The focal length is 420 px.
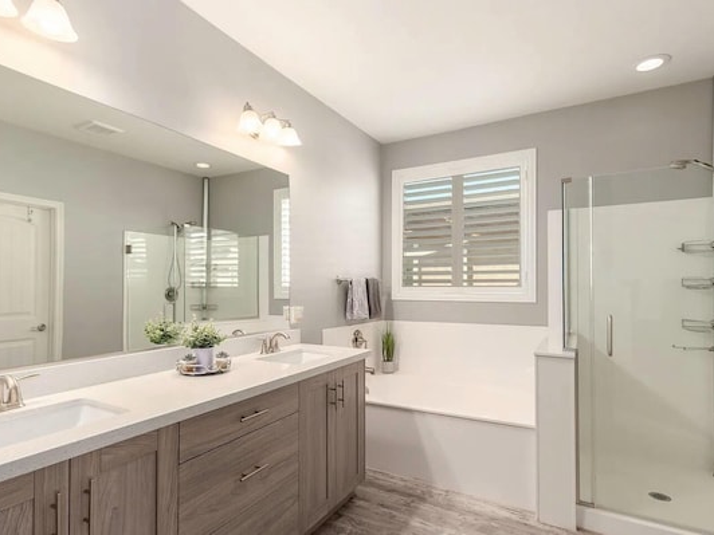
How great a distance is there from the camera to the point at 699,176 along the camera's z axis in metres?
2.70

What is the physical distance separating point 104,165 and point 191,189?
452mm

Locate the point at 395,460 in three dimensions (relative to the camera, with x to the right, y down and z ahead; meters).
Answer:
(0.25, 1.30, 2.83)

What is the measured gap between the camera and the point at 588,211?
260 centimetres

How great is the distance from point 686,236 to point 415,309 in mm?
2011

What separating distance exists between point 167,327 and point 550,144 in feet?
10.2

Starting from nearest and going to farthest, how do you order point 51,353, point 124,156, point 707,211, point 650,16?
point 51,353
point 124,156
point 650,16
point 707,211

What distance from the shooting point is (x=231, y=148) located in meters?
2.31

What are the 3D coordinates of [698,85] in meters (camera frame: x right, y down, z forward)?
(2.32, -1.24, 2.97)

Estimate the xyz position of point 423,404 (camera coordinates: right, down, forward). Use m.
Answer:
(0.45, 0.93, 2.87)

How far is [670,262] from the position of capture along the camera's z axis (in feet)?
8.58

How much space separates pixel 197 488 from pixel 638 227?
2.75 meters

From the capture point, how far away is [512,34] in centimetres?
235

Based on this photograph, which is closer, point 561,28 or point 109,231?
point 109,231

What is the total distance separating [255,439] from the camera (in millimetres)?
1632

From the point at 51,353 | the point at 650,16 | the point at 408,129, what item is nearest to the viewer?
the point at 51,353

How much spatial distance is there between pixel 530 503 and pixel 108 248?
2.59m

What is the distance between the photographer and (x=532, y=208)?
11.3 feet

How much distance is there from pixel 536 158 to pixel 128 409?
10.9ft

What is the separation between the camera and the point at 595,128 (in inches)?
128

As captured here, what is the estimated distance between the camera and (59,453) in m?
0.98

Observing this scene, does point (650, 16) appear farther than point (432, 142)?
No

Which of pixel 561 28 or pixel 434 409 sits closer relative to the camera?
pixel 561 28
